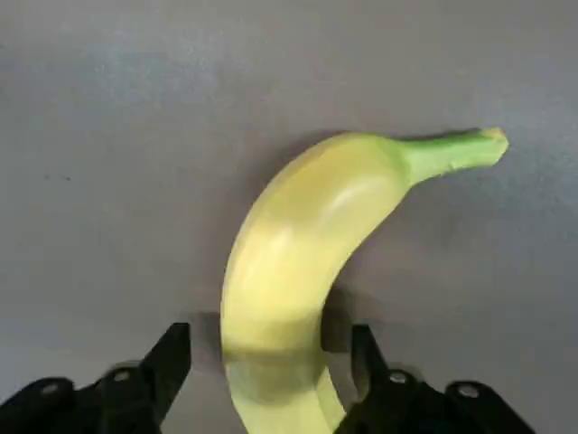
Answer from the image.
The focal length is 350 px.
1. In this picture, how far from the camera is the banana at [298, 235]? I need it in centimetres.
11.5
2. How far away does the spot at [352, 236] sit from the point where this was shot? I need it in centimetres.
11.8
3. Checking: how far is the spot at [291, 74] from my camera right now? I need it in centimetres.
13.3
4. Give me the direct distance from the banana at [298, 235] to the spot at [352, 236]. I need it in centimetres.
1.9
